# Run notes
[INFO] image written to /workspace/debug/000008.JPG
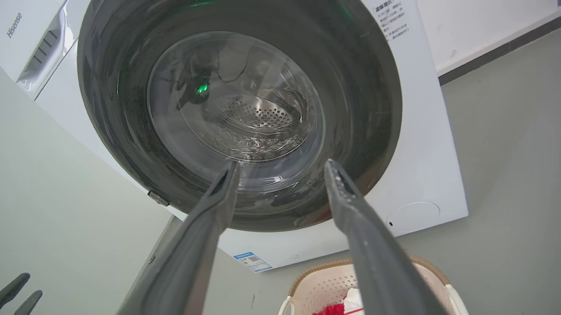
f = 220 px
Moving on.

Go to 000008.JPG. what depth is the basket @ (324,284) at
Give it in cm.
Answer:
about 49 cm
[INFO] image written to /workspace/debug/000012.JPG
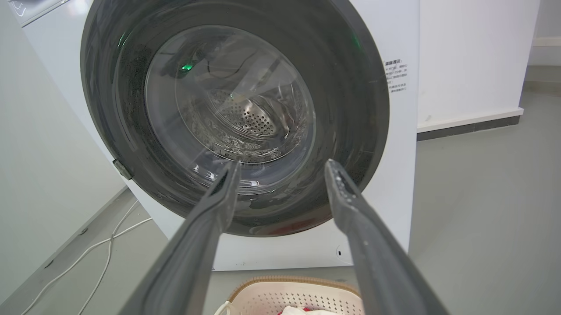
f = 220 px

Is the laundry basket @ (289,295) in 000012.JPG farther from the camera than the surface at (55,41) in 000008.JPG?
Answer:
yes
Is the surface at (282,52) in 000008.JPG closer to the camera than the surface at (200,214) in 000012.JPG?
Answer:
no
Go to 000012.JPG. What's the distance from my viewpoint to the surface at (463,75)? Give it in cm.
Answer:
about 79 cm
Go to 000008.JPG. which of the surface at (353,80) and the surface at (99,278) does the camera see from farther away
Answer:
the surface at (99,278)
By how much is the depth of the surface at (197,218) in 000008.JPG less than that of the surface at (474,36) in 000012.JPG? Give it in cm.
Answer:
64 cm
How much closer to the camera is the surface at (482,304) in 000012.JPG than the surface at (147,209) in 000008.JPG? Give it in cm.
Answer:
79 cm
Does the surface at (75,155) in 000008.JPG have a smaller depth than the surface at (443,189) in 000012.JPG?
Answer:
no
